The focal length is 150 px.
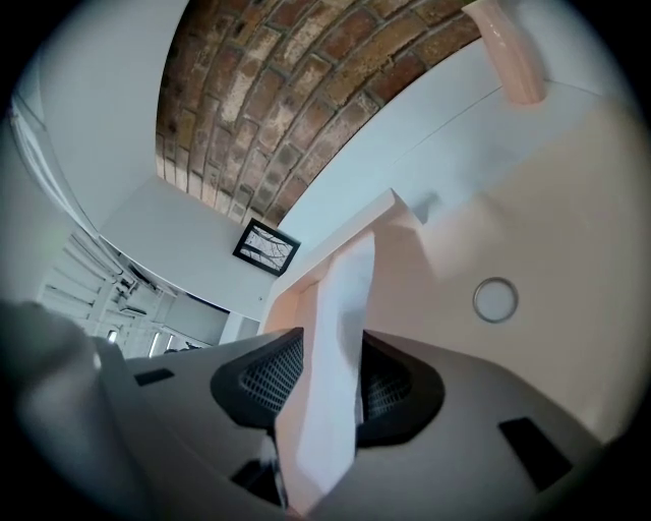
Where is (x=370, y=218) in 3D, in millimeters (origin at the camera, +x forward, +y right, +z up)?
(115, 36, 30)

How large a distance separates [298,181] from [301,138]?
4.37 inches

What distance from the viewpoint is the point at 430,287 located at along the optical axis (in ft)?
0.351

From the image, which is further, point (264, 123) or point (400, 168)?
point (264, 123)

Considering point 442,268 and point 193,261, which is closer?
point 442,268

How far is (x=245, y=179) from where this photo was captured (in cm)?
38.5

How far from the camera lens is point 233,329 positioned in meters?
0.990

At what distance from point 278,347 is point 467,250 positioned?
0.485 ft

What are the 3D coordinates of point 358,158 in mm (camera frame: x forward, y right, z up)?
(240, 59, 174)

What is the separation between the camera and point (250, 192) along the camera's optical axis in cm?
42.0

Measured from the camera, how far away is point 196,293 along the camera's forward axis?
28.9 centimetres

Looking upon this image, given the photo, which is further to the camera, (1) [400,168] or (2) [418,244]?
(1) [400,168]

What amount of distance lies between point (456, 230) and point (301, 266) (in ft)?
0.527

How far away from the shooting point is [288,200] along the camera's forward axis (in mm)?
432

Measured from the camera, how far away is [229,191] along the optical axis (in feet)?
1.384

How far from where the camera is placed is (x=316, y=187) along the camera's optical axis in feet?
1.009

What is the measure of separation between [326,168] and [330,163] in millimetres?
13
